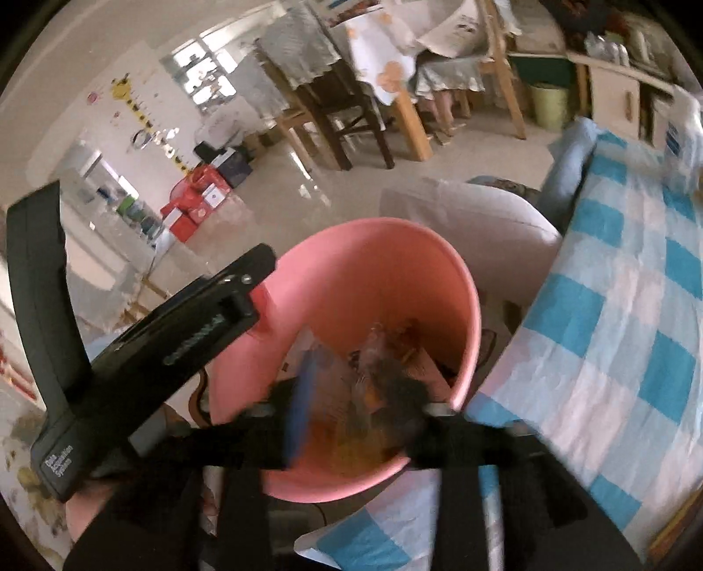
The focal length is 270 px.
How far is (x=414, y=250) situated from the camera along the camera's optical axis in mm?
200

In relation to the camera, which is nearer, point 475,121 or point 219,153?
point 475,121

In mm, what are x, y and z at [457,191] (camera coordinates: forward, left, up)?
(253, -108, 103)

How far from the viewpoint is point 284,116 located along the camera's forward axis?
54.72 inches

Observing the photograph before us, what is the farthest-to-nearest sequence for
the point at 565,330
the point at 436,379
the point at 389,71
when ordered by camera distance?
1. the point at 389,71
2. the point at 436,379
3. the point at 565,330

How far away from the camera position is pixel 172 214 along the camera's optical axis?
6.979 ft

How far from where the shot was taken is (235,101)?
2235 millimetres

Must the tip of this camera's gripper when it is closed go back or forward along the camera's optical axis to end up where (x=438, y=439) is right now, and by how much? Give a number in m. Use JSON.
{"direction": "back", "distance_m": 0.066}

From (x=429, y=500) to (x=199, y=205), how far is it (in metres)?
2.876

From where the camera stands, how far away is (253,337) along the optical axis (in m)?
0.247

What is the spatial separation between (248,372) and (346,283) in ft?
0.431

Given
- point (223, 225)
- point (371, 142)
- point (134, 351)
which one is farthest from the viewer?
point (223, 225)

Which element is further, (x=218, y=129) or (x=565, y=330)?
(x=218, y=129)

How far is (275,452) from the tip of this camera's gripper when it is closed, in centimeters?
7.4

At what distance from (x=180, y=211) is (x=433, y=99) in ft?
7.799

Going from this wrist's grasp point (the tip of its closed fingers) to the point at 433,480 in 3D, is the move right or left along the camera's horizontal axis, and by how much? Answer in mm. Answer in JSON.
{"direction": "right", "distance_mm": 48}

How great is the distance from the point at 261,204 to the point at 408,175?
116.2 centimetres

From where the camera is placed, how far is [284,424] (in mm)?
70

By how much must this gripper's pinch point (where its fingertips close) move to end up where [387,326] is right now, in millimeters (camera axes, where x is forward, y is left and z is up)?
(190, -39, -6)

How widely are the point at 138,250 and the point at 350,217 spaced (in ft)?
9.573

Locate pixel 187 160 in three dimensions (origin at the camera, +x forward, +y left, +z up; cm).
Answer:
(231.0, 181.9, 142.8)

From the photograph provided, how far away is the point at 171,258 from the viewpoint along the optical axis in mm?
2313

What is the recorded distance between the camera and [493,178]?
530 mm

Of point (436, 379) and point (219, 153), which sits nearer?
point (436, 379)

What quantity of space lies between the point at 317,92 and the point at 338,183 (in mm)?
532

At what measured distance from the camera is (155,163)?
2.095m

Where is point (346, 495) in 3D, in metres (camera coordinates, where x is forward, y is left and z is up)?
(0.107, 0.004, -0.102)
